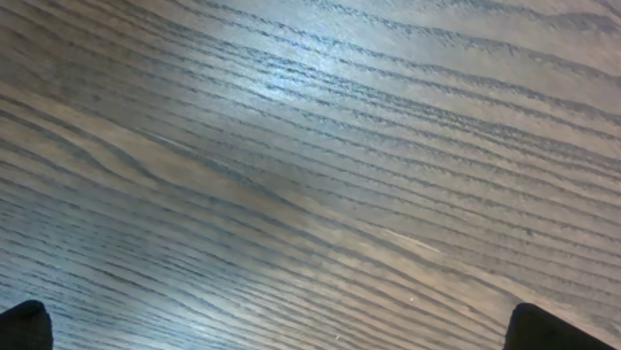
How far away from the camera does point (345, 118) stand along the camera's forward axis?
0.17m

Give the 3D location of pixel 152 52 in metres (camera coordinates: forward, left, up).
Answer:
(0.147, 0.055, 0.042)

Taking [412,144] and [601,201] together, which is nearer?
[412,144]

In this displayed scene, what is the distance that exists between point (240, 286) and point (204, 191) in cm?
4.5

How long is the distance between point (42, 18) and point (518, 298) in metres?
0.24

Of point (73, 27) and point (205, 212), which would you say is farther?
point (205, 212)

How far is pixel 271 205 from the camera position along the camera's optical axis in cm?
17.4

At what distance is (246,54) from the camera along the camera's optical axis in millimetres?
156

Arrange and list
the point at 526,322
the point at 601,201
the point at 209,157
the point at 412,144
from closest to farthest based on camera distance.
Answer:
1. the point at 526,322
2. the point at 209,157
3. the point at 412,144
4. the point at 601,201

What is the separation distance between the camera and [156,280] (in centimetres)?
17.0

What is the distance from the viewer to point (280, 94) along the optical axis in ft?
0.54

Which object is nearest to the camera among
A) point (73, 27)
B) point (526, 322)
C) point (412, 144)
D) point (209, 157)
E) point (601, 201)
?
point (526, 322)

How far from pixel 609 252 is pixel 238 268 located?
0.613 ft

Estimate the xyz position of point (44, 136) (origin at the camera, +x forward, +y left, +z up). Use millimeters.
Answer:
(144, 93, 14)

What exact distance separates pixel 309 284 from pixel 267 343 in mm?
33

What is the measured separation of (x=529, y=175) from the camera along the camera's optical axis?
8.04 inches

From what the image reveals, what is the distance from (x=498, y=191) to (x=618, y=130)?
64 millimetres

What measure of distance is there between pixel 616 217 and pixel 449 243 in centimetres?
9.0

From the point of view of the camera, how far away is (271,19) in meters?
0.15

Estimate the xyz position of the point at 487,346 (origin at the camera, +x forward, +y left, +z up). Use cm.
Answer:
(22.7, -8.8, -8.6)

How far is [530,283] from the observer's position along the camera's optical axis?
222mm

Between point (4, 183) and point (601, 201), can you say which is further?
point (601, 201)

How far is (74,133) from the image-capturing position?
14.7 cm
